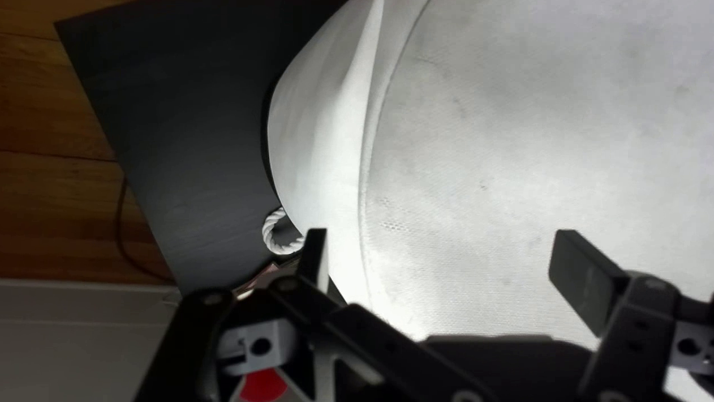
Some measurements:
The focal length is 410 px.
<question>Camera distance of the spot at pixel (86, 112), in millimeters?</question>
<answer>Roughly 991 millimeters from the viewpoint.</answer>
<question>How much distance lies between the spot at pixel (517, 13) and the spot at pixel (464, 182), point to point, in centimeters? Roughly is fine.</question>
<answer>Approximately 8 centimeters.</answer>
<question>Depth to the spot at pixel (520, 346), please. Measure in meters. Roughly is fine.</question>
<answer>That's 0.09 meters.</answer>
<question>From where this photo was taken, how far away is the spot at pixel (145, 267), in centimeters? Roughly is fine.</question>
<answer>Somewhere near 108 centimeters.</answer>
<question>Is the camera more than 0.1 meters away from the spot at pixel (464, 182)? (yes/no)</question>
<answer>Yes</answer>
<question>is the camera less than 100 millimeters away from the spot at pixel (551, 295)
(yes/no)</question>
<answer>No</answer>
